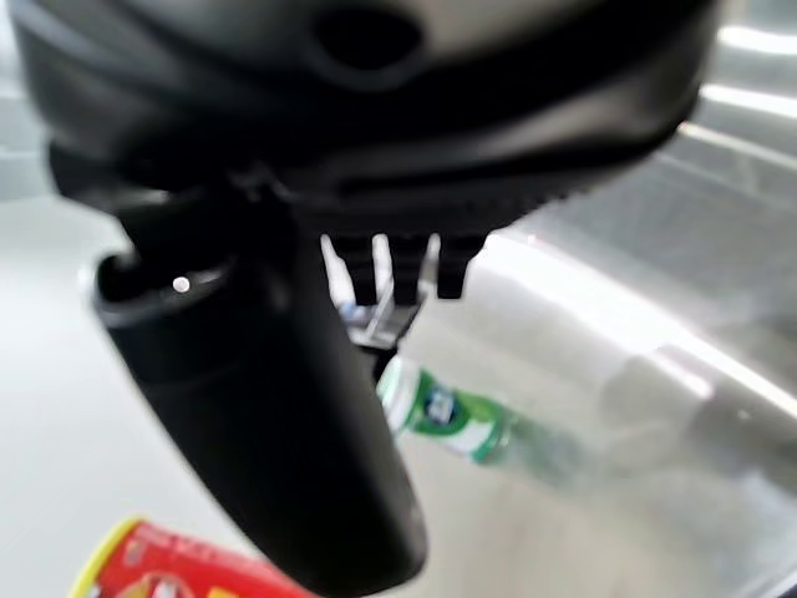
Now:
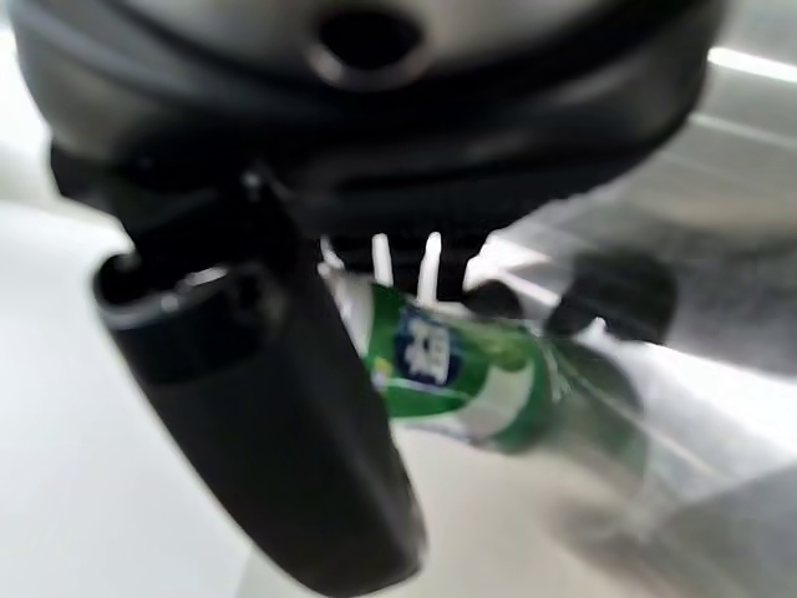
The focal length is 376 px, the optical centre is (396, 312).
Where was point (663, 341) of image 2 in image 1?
[580, 422]
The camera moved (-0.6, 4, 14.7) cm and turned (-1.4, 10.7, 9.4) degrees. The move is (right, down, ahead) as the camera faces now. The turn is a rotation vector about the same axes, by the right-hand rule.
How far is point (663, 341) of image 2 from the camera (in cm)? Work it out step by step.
Match in image 1: (580, 422)
Lens distortion: small
Without the rotation = (580, 422) rotated by (1.4, -10.7, -9.4) degrees = (512, 381)
Shift in x = 512 − 663 = -151 px
Pixels from centre = 512 − 396 = 116 px
Depth = (focal length × move right − pixels from centre × move ahead) ÷ shift = (376 × (-0.6) − 116 × 14.7) ÷ (-151) = (-225.6 − 1705.2) ÷ (-151) = -1930.8 ÷ (-151) = 12.8 cm
